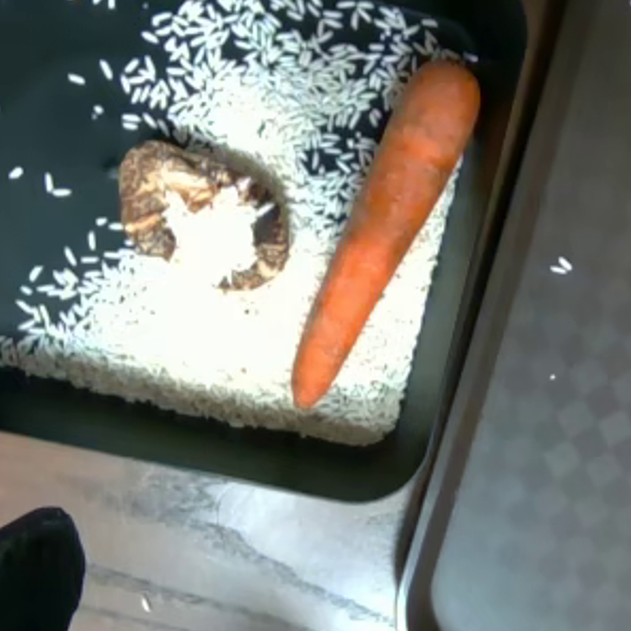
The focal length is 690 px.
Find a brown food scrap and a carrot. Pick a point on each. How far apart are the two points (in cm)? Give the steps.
Brown food scrap: pixel (164, 171), depth ≈ 23.4 cm
Carrot: pixel (434, 115), depth ≈ 23.1 cm
Gap in the image plane ≈ 9.3 cm
Depth gap = 23.4 − 23.1 = 0.3 cm
Distance = √(gap in the image plane² + depth gap²) = √(9.3² + 0.3²) = 9.3 cm
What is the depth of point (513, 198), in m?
0.263
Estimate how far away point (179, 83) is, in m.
0.254
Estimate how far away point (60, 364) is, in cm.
25.9
